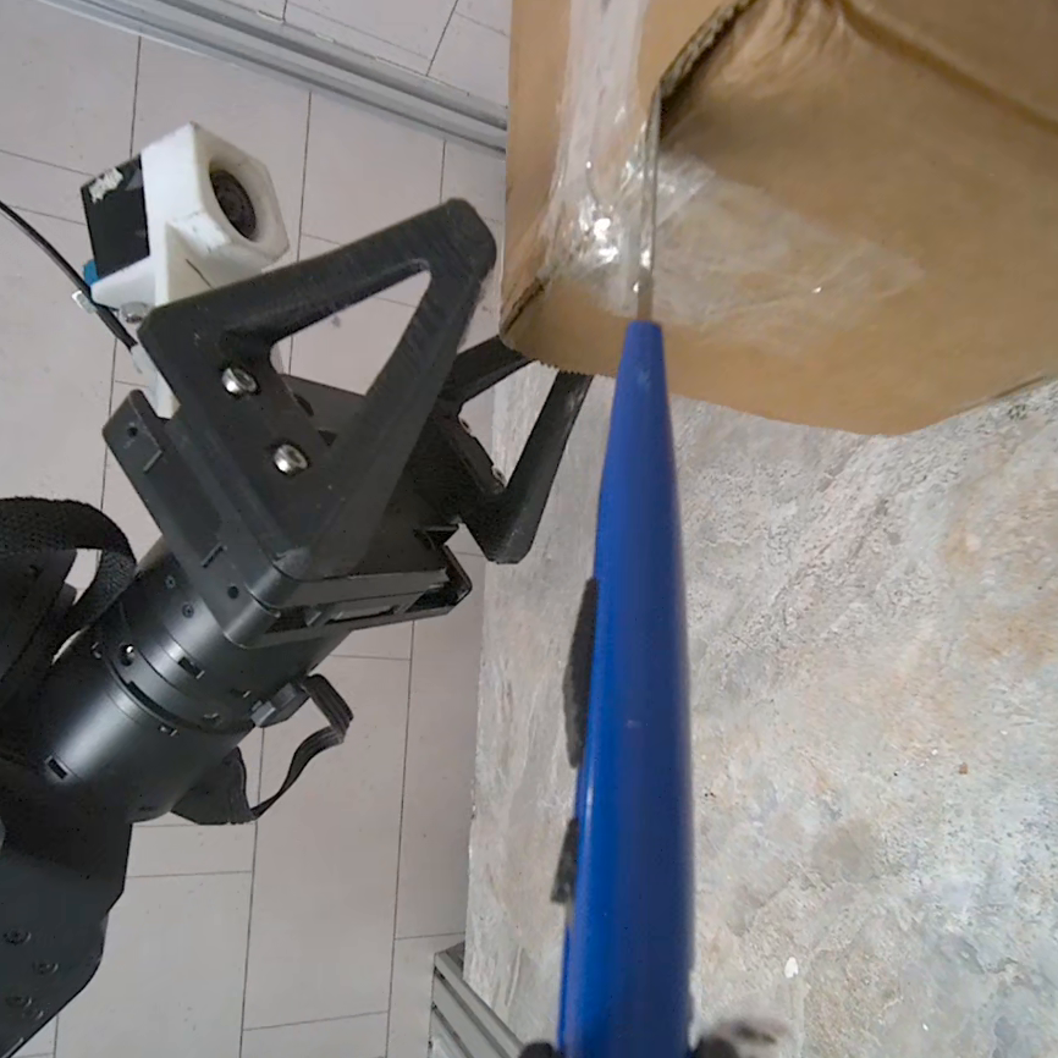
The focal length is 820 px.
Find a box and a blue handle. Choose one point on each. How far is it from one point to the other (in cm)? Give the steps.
Box: pixel (965, 45), depth ≈ 13.3 cm
Blue handle: pixel (632, 890), depth ≈ 8.4 cm
Offset in the image plane ≈ 12.6 cm
Depth offset = 13.3 − 8.4 = 4.9 cm
Total distance = √(offset in the image plane² + depth offset²) = √(12.6² + 4.9²) = 13.5 cm
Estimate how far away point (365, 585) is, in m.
0.21
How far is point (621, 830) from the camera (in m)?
0.09
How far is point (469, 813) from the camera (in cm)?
78.0
